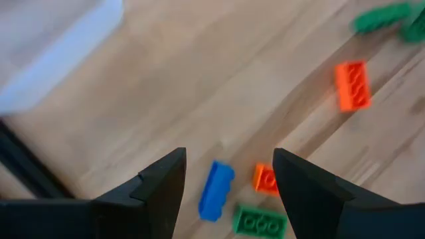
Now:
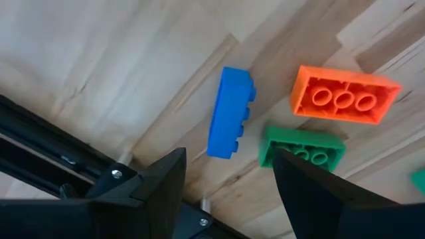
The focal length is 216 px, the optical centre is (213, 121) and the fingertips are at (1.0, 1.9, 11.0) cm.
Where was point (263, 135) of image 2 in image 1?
[235, 211]
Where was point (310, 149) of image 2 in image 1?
[267, 218]
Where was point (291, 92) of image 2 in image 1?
[253, 179]
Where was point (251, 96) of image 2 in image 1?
[232, 176]
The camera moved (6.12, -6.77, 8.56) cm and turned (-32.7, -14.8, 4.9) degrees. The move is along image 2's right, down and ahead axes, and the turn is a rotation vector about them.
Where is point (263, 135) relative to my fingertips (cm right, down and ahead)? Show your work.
In image 1: (235, 211)
Lens distortion: small
Without the rotation = (235, 211) rotated by (32.7, 14.8, -4.9) degrees = (295, 79)
Shift in y = 79 - 135 = -56 px
Pixels from centre = 79 - 121 = -42 px
Depth = (focal length * move down - pixels from centre * move ahead) / shift = (216 * (-6.77) - (-42) * 8.56) / (-56) = (-1462.32 - (-359.52)) / (-56) = -1102.8 / (-56) = 19.7 cm
Right of the camera = (x - centre x) * depth / focal length = (263 - 213) * 19.7 / 216 = 4.6 cm
Down from the camera = (y - centre y) * depth / focal length = (135 - 121) * 19.7 / 216 = 1.3 cm
Offset = (right, down, depth) - fingertips = (4.6, 1.3, 19.7) - (1.0, 1.9, 11.0) = (3.6, -0.6, 8.7) cm
Between the fingers? no
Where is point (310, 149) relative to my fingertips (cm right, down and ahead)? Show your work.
In image 1: (267, 218)
Lens distortion: small
Without the rotation = (267, 218) rotated by (32.7, 14.8, -4.9) degrees = (329, 84)
Shift in y = 84 - 149 = -65 px
Pixels from centre = 84 - 121 = -37 px
Depth = (focal length * move down - pixels from centre * move ahead) / shift = (216 * (-6.77) - (-37) * 8.56) / (-65) = (-1462.32 - (-316.72)) / (-65) = -1145.6 / (-65) = 17.6 cm
Right of the camera = (x - centre x) * depth / focal length = (310 - 213) * 17.6 / 216 = 7.9 cm
Down from the camera = (y - centre y) * depth / focal length = (149 - 121) * 17.6 / 216 = 2.3 cm
Offset = (right, down, depth) - fingertips = (7.9, 2.3, 17.6) - (1.0, 1.9, 11.0) = (6.9, 0.4, 6.6) cm
Between the fingers? no
